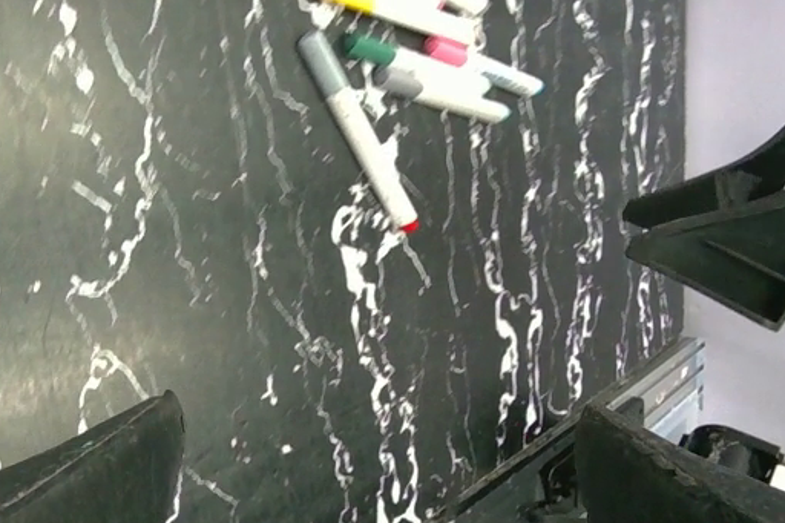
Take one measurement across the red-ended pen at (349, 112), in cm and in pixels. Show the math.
Real size ~ 12.3 cm
Edge pixels: (307, 33), (411, 228)
Apparent size = sqrt((411 - 307)**2 + (228 - 33)**2) = 221 px
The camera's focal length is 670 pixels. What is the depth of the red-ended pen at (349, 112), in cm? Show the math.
Distance = focal length * real size / apparent size = 670 * 12.3 / 221 = 37.3 cm
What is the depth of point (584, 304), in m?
0.585
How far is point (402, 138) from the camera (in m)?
0.390
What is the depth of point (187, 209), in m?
0.292
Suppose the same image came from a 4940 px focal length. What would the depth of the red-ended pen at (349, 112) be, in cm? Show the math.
Distance = focal length * real size / apparent size = 4940 * 12.3 / 221 = 274.9 cm
